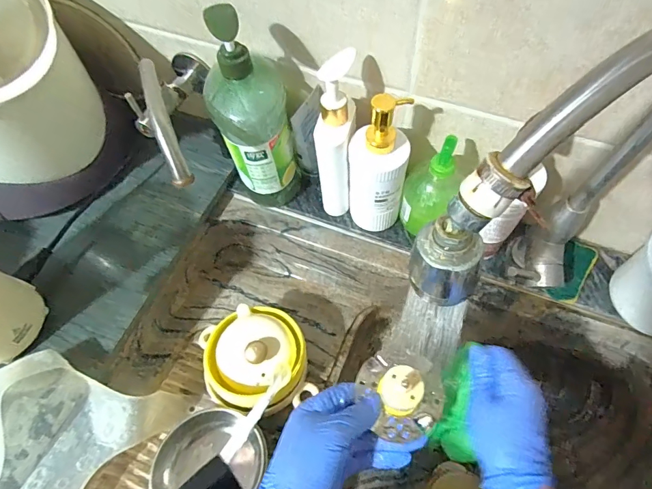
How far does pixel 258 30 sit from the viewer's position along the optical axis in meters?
0.489

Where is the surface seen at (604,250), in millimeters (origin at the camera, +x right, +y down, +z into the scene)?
(412, 10, 556)

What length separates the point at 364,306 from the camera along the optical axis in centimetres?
64.3

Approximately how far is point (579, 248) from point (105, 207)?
0.692 metres

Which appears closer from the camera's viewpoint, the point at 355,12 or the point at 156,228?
the point at 355,12

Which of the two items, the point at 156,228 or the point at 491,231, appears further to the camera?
the point at 156,228

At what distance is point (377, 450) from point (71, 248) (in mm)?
507

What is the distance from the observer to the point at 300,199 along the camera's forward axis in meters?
0.622

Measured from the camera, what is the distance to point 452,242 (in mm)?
243

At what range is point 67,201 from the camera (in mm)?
624

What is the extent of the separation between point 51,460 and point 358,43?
22.84 inches

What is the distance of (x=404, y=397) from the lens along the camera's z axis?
28.2 centimetres

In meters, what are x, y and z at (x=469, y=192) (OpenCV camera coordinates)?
(0.083, -0.030, 0.221)

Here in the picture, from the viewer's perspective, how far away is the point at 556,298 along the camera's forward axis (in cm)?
51.9

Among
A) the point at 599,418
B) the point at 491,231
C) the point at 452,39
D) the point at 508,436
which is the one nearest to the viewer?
the point at 508,436

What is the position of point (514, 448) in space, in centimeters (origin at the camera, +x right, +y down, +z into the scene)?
(14.3, 15.4, 29.0)

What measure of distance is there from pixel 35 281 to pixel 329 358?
407 millimetres

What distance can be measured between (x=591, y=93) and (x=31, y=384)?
2.027ft

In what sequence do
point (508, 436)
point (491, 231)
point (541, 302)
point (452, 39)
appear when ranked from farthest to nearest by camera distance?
point (541, 302) → point (491, 231) → point (452, 39) → point (508, 436)

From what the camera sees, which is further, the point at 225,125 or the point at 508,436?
the point at 225,125

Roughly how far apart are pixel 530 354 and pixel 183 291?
573mm

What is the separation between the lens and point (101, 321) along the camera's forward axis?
20.87 inches

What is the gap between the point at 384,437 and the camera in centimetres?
32.7
